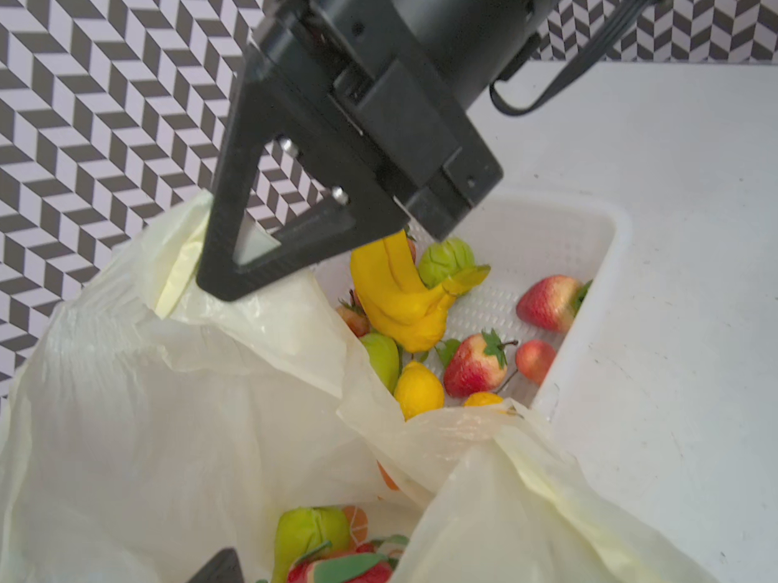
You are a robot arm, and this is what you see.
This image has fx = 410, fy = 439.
The distance from the fingertips to the white basket located at 537,236 is 36.1cm.
Measured left/right from the fingertips, the green fruit located at 445,256 sits 4.7cm to the right.
For the fingertips to be even with the green fruit located at 445,256, the arm must advance 35.4cm.
